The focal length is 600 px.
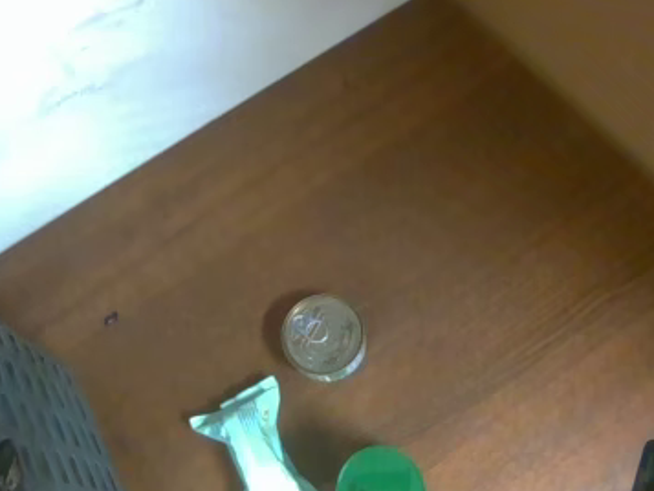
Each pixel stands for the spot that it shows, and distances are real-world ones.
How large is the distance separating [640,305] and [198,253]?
43.3 centimetres

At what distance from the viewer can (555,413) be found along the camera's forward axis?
1.689 ft

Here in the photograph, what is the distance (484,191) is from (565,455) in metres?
0.262

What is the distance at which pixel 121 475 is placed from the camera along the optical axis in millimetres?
538

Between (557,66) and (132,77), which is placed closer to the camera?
(132,77)

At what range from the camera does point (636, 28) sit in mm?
504

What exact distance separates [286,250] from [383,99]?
0.208 metres

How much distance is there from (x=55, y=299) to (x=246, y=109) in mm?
294

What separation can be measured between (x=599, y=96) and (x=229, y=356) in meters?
0.449

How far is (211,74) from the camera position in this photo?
2.084 feet

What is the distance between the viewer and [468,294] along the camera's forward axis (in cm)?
56.8

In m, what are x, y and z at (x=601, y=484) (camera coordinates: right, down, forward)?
(0.229, 0.199, 0.488)

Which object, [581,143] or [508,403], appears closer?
[508,403]

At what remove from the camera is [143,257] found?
24.71 inches

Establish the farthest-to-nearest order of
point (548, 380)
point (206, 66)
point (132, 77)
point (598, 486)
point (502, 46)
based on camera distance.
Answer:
point (502, 46) > point (206, 66) > point (132, 77) > point (548, 380) > point (598, 486)

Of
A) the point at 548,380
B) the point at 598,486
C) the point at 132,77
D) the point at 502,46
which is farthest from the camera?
the point at 502,46

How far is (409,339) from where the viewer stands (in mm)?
558

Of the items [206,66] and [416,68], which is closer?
[206,66]

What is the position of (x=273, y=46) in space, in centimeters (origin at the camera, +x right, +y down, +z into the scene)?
(-5.8, -21.8, 65.6)

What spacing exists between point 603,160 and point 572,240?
99 mm

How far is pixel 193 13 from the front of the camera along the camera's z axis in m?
0.562

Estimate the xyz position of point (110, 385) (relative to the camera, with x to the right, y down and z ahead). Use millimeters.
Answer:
(-209, 136, 575)

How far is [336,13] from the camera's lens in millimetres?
672
